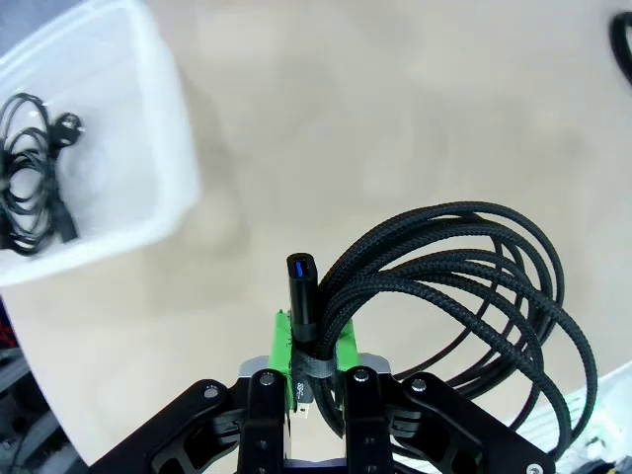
For the spot at pixel <259, 406> versus the spot at pixel <247, 213>, closer to the camera is the spot at pixel <259, 406>.
Comparing how far the spot at pixel <609, 359> and the spot at pixel <479, 439> are from the camera, the farther is the spot at pixel <609, 359>.
The camera depth at the spot at pixel <380, 328> is 364 mm.
From the lens, the spot at pixel <271, 385> is about 103 mm away.
In this image, the depth of the spot at pixel <304, 359> is roughly 143 mm.
The distance of the spot at pixel <609, 359> from the spot at pixel <259, 406> is about 522 mm.
The distance separating the spot at pixel <247, 213> and the spot at pixel <271, 385> is roughly 261 mm.
